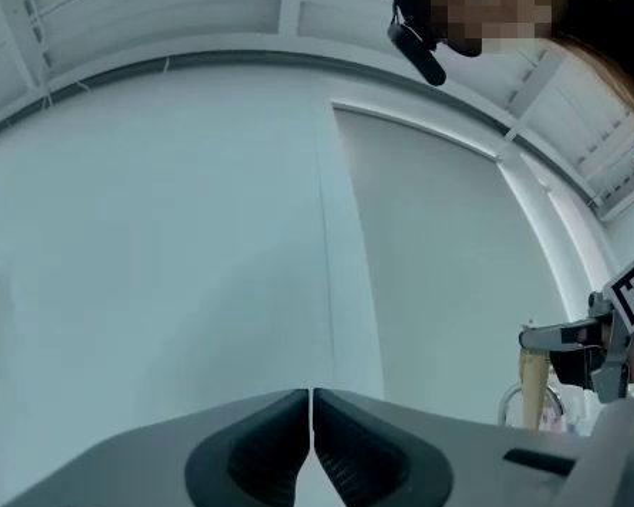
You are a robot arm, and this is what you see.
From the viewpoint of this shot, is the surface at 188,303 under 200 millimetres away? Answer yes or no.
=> No
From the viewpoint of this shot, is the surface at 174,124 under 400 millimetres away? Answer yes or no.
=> No
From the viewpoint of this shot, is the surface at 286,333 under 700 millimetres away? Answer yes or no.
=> Yes
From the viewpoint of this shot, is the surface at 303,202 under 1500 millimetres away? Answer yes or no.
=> Yes
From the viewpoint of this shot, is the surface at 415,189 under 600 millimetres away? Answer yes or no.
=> No
